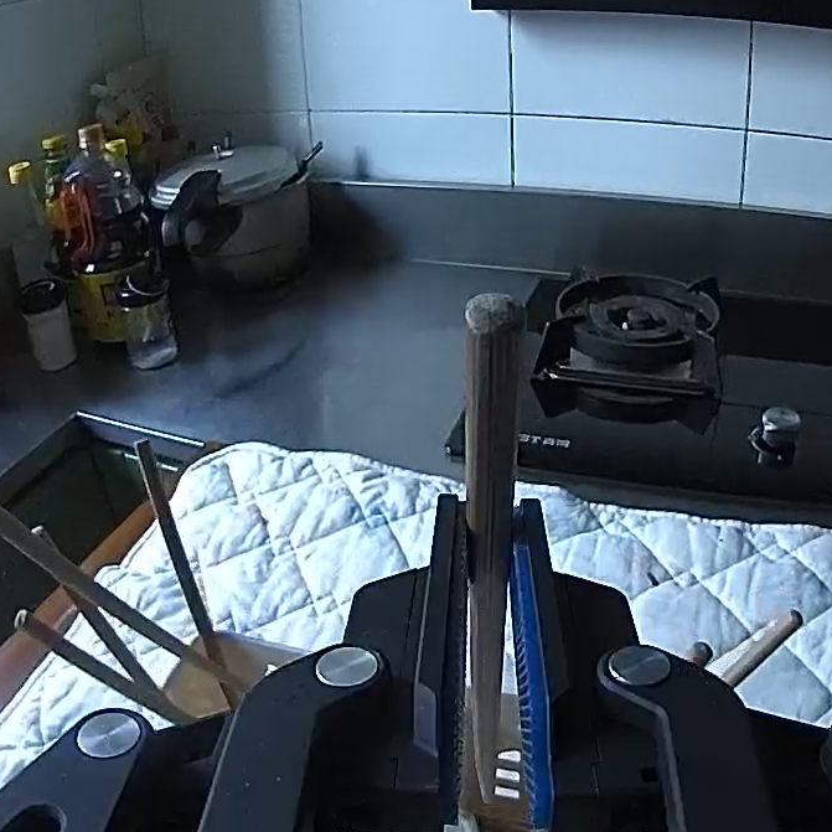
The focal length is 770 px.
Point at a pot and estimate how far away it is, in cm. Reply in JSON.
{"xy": [234, 205], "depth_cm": 98.4}
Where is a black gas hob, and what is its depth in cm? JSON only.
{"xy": [655, 383], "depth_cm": 80.1}
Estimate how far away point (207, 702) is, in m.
0.311
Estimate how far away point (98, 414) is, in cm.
80.4
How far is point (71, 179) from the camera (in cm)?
86.5
